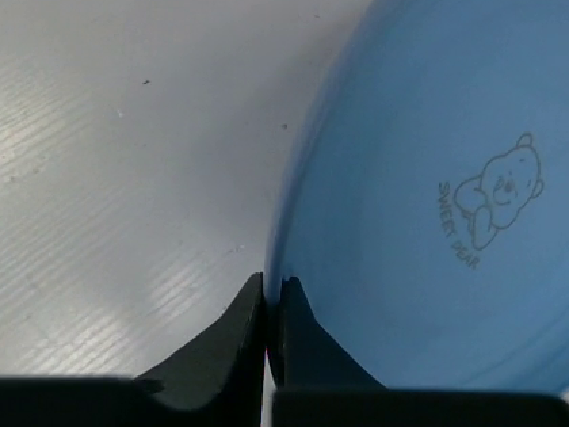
### Let me know the depth of the surface at (325,277). Tell me briefly.
Looks like 15.9 cm.

### What's the depth of the surface at (435,125) in this frame? Tell me briefly.
15.7 cm.

### What's the depth of the surface at (122,15) in this frame? Tell me briefly.
Maybe 26.8 cm.

### From where this photo was taken, how far away is the surface at (254,231)? Tell me briefly.
30.8 cm or so.

### Say which is nearer to the lens: the surface at (358,206) or the surface at (562,317). Answer in a sentence.
The surface at (358,206) is closer to the camera.

### I need to know: is the surface at (449,125) over 25 cm from the camera?
no

